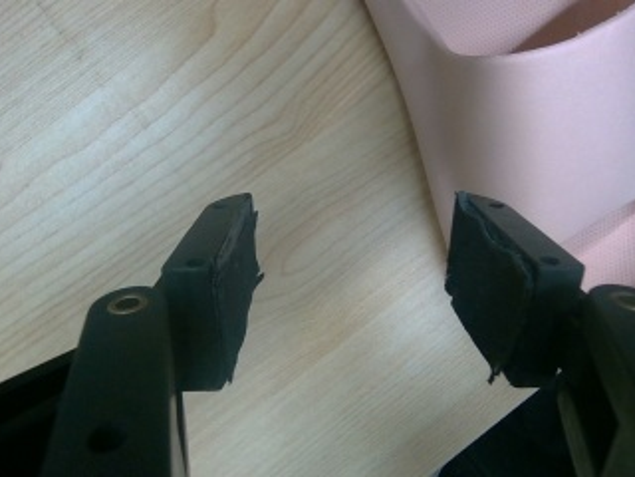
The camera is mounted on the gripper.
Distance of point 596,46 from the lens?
Around 14.4cm.
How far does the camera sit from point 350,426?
About 21.9cm from the camera.
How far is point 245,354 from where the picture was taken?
I'd say 21.8cm.
